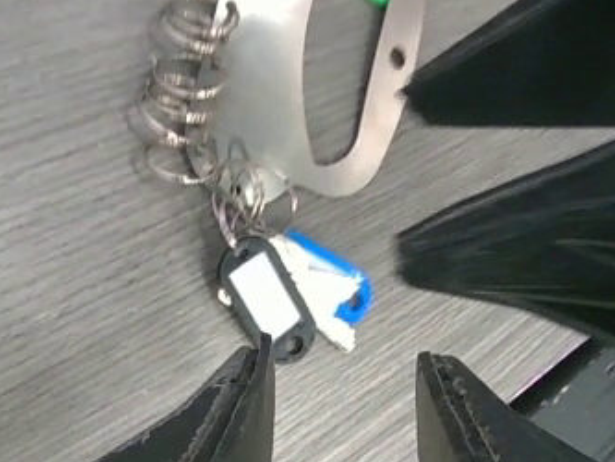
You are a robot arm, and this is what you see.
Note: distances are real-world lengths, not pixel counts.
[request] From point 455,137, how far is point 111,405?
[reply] Around 17.1 cm.
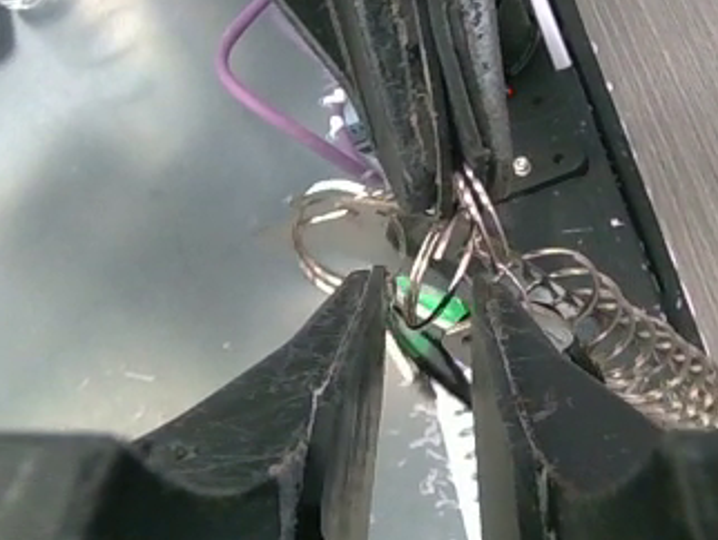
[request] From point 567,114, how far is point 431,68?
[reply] Around 37.1 cm.
